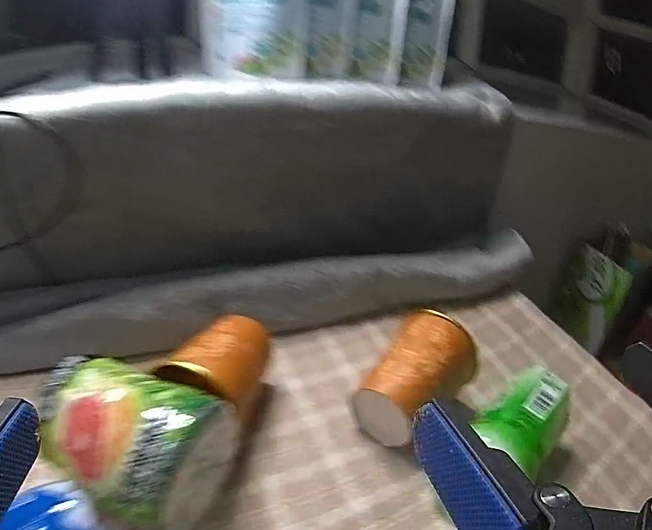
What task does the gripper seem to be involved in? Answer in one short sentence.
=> It seems to be picking up packaged items from a checked cloth surface.
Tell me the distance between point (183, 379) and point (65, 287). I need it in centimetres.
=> 14.8 cm
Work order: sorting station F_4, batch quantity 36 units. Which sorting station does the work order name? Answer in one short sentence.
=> The work order names sorting station F_4.
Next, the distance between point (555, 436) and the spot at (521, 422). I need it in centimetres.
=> 4.5 cm
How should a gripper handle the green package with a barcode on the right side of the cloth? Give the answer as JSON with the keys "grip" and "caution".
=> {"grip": "close gently around its sides", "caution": "avoid squeezing hard enough to crush the packaging"}
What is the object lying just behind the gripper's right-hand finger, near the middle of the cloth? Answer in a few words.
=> An orange cylindrical container
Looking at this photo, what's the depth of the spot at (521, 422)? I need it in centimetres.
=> 24.6 cm
